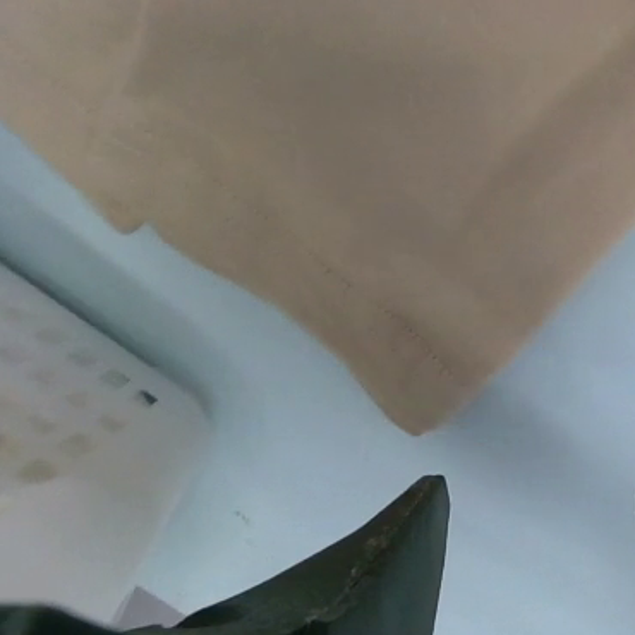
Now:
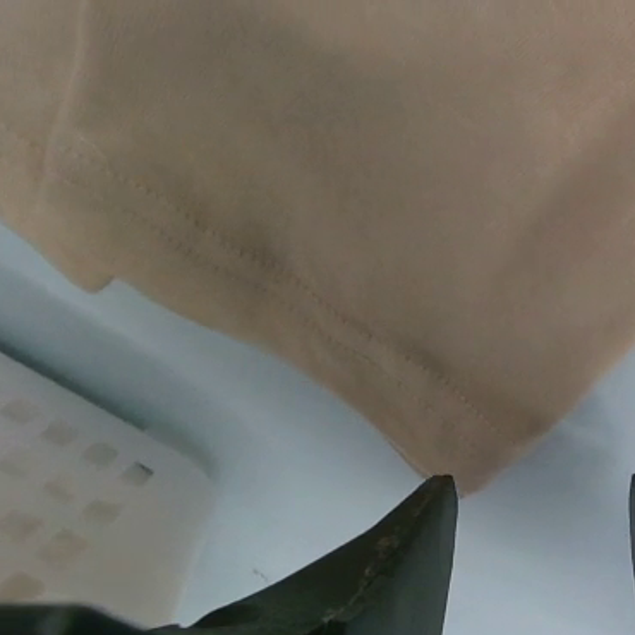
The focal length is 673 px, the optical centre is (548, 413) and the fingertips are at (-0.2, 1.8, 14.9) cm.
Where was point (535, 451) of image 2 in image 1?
[482, 392]
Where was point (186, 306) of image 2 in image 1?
[199, 249]
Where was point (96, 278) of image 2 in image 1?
[130, 222]
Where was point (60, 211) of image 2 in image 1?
[107, 166]
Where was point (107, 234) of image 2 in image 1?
[143, 185]
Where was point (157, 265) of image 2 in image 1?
[180, 214]
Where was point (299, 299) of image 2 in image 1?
[293, 251]
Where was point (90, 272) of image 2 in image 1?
[125, 216]
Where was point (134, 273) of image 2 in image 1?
[160, 220]
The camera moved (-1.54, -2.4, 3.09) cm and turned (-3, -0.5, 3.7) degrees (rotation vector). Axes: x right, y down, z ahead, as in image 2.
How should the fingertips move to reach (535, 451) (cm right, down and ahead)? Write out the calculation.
Match in image 1: (482, 392)
Lens distortion: small
Corrected for the turn = (482, 392) rotated by (3, 0.5, -3.7) degrees = (485, 361)
Shift in y = 361 - 451 = -90 px
Pixels from centre = 361 - 413 = -52 px
Depth = (focal length * move down - pixels from centre * move ahead) / shift = (673 * (-2.4) - (-52) * 3.09) / (-90) = (-1615.2 - (-160.68)) / (-90) = -1454.52 / (-90) = 16.2 cm
Right of the camera = (x - centre x) * depth / focal length = (535 - 548) * 16.2 / 673 = -0.3 cm
Down from the camera = (y - centre y) * depth / focal length = (451 - 413) * 16.2 / 673 = 0.9 cm
Offset = (right, down, depth) - fingertips = (-0.3, 0.9, 16.2) - (-0.2, 1.8, 14.9) = (-0.1, -0.9, 1.3) cm
Between the fingers? maybe
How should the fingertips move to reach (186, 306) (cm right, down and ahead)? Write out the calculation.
Match in image 1: (199, 249)
Lens distortion: small
Corrected for the turn = (199, 249) rotated by (3, 0.5, -3.7) degrees = (191, 235)
Shift in y = 235 - 306 = -71 px
Pixels from centre = 235 - 413 = -178 px
Depth = (focal length * move down - pixels from centre * move ahead) / shift = (673 * (-2.4) - (-178) * 3.09) / (-71) = (-1615.2 - (-550.02)) / (-71) = -1065.18 / (-71) = 15.0 cm
Right of the camera = (x - centre x) * depth / focal length = (186 - 548) * 15.0 / 673 = -8.1 cm
Down from the camera = (y - centre y) * depth / focal length = (306 - 413) * 15.0 / 673 = -2.4 cm
Offset = (right, down, depth) - fingertips = (-8.1, -2.4, 15.0) - (-0.2, 1.8, 14.9) = (-7.9, -4.2, 0.1) cm
Between the fingers? no
